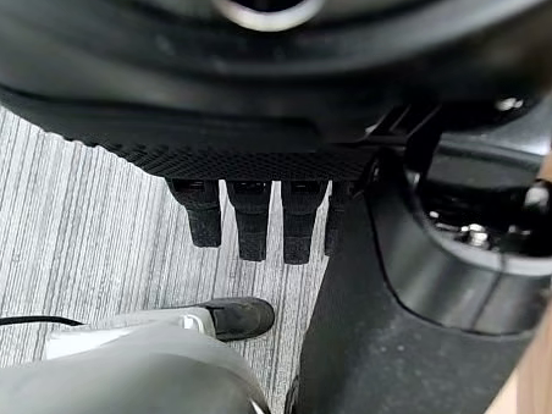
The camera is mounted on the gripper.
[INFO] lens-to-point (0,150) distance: 565 millimeters
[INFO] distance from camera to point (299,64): 55 millimeters
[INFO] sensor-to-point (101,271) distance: 546 millimeters
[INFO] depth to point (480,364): 58 millimeters
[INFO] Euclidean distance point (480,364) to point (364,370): 18 millimeters
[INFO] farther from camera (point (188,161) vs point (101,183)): point (101,183)
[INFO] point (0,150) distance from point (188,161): 606 millimeters
